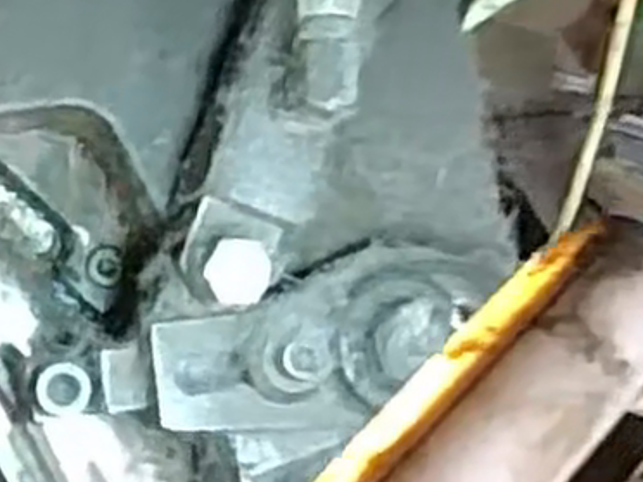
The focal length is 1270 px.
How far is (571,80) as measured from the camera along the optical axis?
1.26m

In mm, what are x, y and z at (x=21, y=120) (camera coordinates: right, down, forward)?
(-90, -37, 376)

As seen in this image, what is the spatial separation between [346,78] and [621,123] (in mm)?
943

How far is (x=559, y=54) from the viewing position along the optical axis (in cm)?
127.1

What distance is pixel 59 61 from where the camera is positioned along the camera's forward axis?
370 millimetres

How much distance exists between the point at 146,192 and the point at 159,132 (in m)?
0.02

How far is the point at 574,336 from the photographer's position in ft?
0.59

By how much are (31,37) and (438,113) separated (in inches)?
5.32

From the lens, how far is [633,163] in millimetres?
1210

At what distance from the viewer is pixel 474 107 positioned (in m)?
0.43

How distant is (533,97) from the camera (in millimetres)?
1233

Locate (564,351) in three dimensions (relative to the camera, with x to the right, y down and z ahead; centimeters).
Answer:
(3.3, 1.5, 17.9)

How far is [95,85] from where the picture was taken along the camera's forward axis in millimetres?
375

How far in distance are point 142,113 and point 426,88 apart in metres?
0.10

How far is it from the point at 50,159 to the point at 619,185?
853 millimetres

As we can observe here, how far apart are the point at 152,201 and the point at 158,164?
11mm

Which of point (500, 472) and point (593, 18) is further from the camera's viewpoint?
point (593, 18)

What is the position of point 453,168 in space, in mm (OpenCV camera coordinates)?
(42, -23, 422)

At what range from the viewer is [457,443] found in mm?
165
